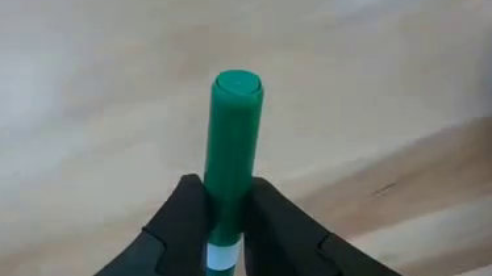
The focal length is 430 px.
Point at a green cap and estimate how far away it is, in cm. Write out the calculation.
Position in the image: (236, 88)
Opposite edges: (207, 155), (253, 159)
Size in the image = √((253 - 207)² + (159 - 155)²) = 46 px
Real size ≈ 1.0 cm
Depth = focal length · real size / size in the image = 430 · 1.0 / 46 = 9.3 cm
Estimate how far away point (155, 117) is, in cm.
19.4
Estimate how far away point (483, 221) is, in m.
0.22
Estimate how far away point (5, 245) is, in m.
0.22
